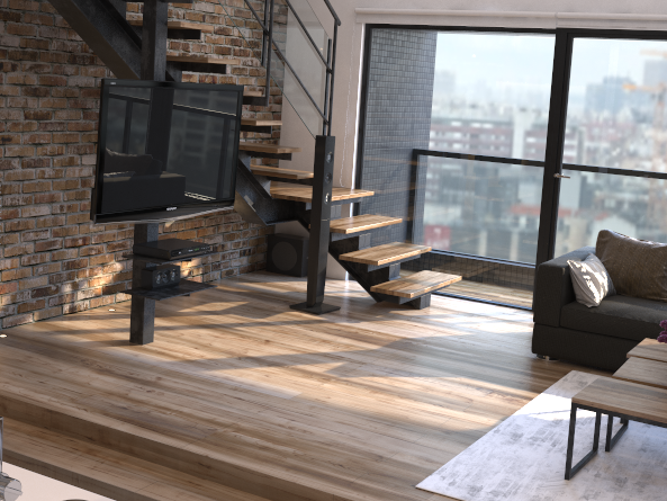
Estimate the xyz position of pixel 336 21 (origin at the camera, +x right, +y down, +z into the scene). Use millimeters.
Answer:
(23, -1559, 6736)

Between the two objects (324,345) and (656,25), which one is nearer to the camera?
(324,345)

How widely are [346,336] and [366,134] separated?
7.04ft

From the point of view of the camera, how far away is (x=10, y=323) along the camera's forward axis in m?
5.95

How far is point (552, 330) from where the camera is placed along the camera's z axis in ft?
19.4

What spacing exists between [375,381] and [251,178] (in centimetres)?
219

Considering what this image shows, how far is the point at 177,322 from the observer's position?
6.34 m

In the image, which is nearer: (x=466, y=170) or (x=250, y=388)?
(x=250, y=388)

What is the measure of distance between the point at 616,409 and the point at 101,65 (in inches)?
153

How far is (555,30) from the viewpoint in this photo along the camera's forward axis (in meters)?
6.98

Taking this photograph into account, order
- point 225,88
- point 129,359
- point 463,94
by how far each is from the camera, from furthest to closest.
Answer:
point 463,94 → point 225,88 → point 129,359

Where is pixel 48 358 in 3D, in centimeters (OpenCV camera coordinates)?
(-153, 58, 540)

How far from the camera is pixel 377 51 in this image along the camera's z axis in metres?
7.72

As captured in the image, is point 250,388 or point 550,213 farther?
point 550,213

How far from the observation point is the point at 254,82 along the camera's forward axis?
25.4ft

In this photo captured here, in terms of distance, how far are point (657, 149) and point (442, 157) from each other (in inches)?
62.4

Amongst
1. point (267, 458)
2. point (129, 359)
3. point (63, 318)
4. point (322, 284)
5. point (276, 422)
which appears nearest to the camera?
point (267, 458)

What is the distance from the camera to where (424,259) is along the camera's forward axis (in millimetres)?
7722

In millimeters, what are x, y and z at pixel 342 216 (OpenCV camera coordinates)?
(72, -271, 7968)

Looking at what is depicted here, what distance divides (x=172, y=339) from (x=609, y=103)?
3.39 metres

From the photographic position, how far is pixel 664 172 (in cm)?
676

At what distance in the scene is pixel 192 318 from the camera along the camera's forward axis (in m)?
6.48

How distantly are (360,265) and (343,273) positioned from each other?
62 cm
